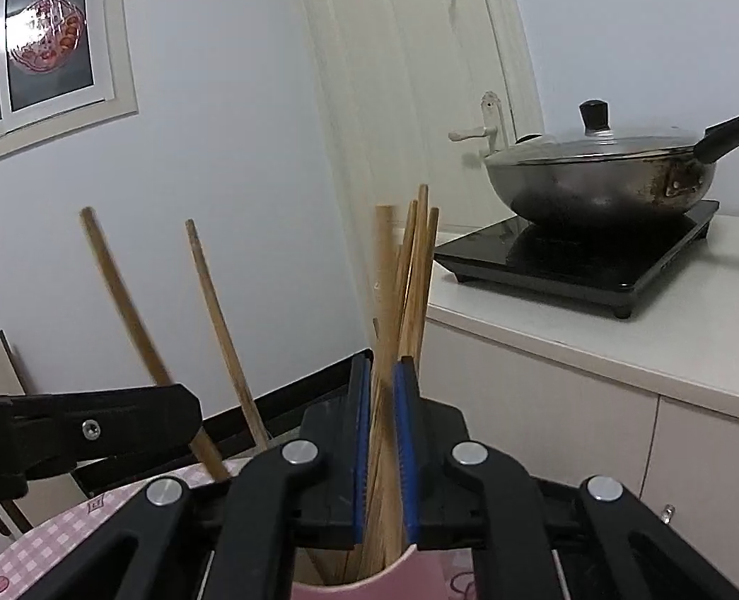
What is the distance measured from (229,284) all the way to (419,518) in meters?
1.567

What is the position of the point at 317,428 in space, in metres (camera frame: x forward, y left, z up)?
(0.094, 0.012, -0.029)

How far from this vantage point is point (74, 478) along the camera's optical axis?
1261mm

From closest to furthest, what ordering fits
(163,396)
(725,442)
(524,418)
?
(163,396) < (725,442) < (524,418)

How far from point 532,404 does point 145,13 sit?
1.657 m

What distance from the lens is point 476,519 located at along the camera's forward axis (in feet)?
0.235

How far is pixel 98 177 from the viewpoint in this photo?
48.53 inches

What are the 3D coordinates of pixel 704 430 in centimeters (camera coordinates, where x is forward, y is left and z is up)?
(24.0, -24.3, -10.3)

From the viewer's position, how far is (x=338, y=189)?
1658 millimetres

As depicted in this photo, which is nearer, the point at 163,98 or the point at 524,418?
the point at 524,418

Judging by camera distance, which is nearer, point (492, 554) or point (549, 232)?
point (492, 554)

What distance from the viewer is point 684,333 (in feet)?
0.984

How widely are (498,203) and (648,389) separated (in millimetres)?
784

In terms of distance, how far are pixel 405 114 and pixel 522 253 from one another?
0.841 meters

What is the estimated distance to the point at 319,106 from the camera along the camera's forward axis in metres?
1.542

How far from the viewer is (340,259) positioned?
174.7 cm

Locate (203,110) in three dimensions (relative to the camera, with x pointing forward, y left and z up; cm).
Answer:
(136.2, 59.4, 65.7)

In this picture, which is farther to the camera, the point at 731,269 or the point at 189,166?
the point at 189,166

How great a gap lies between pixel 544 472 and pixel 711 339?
219 millimetres

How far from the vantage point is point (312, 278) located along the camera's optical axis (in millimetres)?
1703

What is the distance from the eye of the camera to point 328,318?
1773 millimetres

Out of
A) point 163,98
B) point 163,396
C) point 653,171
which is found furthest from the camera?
point 163,98

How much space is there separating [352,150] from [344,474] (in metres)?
1.495
